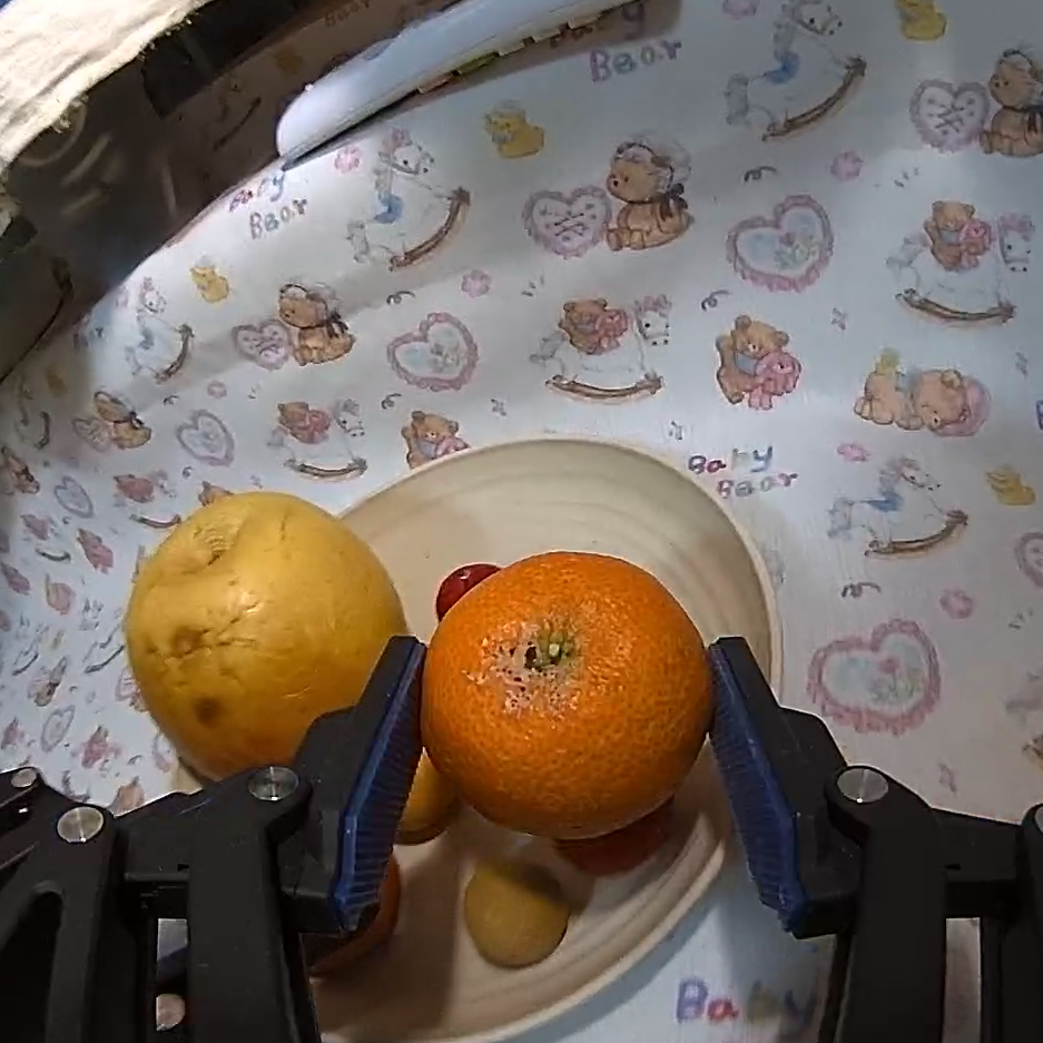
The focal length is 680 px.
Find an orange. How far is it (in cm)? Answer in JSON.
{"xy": [564, 710], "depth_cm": 9.4}
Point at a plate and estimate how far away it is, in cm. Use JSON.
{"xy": [509, 500], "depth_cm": 23.9}
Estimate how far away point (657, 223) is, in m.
0.209
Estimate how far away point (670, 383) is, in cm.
24.7
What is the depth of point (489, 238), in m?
0.216
